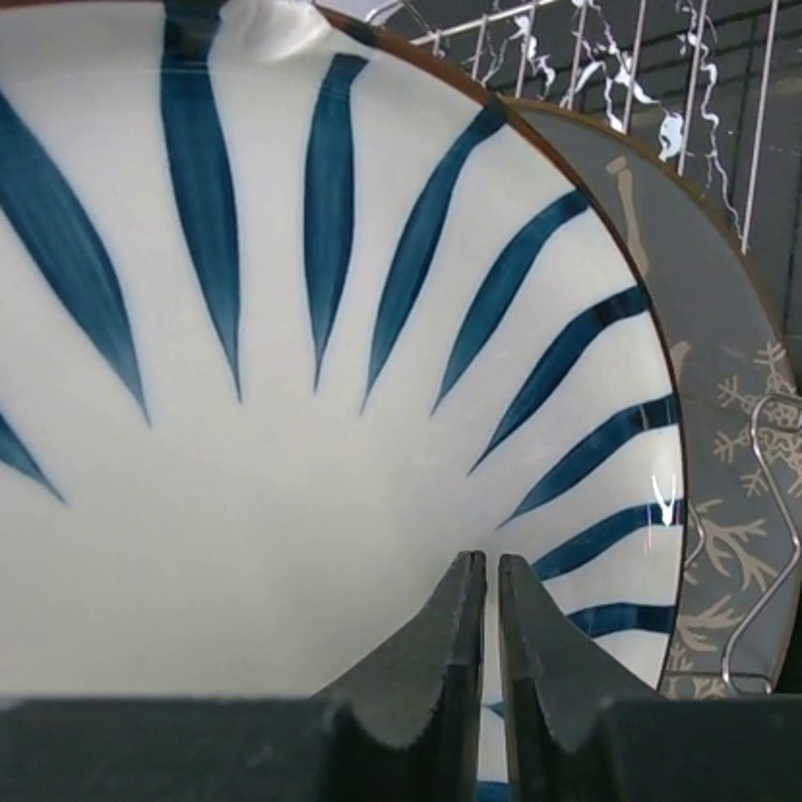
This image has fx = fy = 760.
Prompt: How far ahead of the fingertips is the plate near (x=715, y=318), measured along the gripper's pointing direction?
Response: 10cm

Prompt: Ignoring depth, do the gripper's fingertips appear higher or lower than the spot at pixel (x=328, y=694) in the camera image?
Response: higher

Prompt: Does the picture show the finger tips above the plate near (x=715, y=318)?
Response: no

